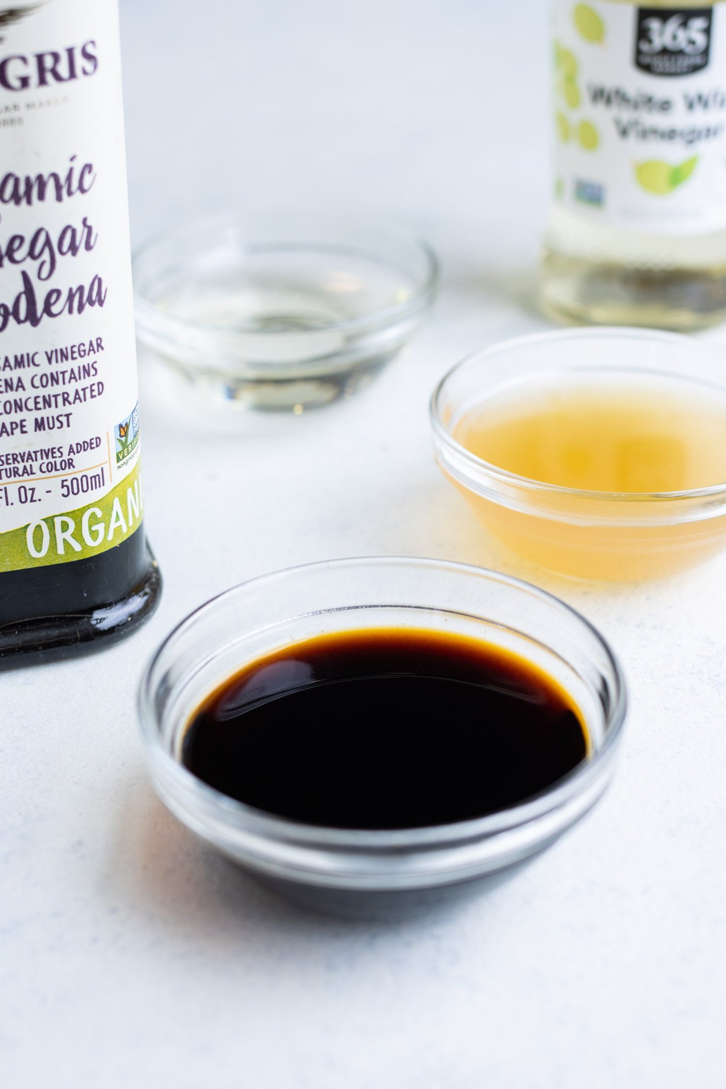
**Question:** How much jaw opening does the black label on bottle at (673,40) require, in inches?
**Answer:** 0.7 in

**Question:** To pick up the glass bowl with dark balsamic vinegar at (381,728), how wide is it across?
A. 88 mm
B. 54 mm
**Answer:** A

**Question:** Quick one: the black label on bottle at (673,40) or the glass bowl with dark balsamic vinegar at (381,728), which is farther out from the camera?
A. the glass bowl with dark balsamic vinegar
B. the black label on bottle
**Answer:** B

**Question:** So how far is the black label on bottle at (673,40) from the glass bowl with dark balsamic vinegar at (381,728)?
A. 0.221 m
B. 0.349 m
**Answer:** A

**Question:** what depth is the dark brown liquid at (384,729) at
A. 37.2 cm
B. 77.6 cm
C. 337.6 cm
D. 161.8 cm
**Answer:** A

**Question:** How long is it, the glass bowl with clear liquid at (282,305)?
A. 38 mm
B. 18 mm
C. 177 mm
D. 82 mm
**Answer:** D

